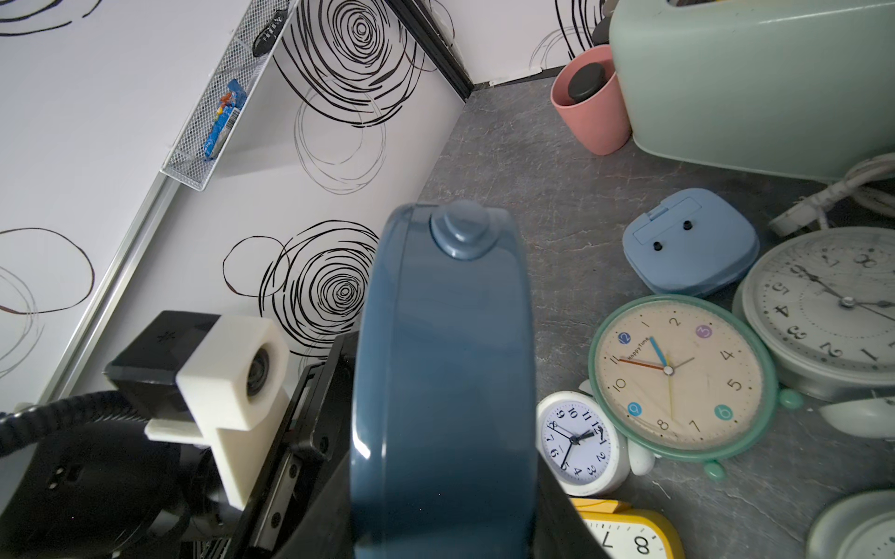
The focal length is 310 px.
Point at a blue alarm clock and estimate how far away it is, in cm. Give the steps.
Location: (691, 243)
Endpoints: (662, 201), (720, 288)
Size in the image = √((720 − 662)² + (288 − 201)²) = 105 px
Actual size ≈ 9.4 cm
Depth = focal length × actual size ÷ size in the image = 310 × 9.4 ÷ 105 = 27.8 cm
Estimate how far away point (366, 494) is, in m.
0.067
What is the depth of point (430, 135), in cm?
75.2
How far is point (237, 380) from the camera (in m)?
0.108
